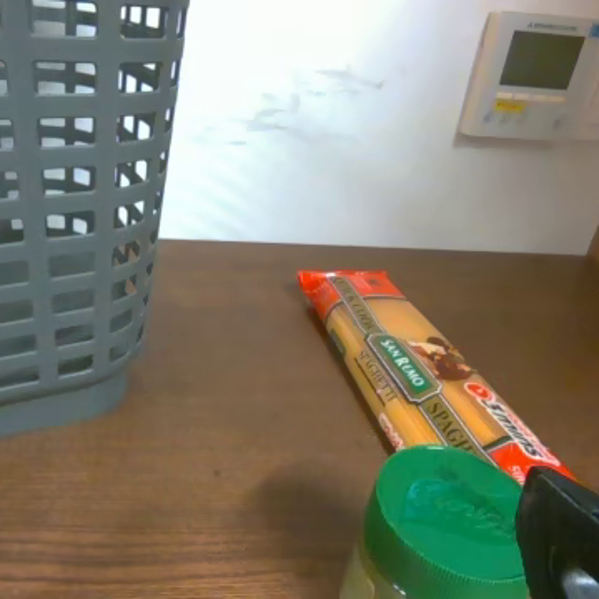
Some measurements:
Operator: Would lifting the long spaghetti packet @ (421, 383) straight up in the picture leave it on the right side of the image?
Robot: yes
Operator: If the long spaghetti packet @ (421, 383) were picked up and set down right beside the green-lidded jar @ (445, 524), would it have moved mostly away from the camera or toward the camera?
Robot: toward the camera
Operator: If the two objects were slid sideways until they lined up along the camera's line of sight, which would block the other from view, the green-lidded jar @ (445, 524) or the long spaghetti packet @ (421, 383)?
Robot: the green-lidded jar
Operator: Does a band rising from the image's bottom edge touch the green-lidded jar @ (445, 524) before it touches the long spaghetti packet @ (421, 383)?
Robot: yes
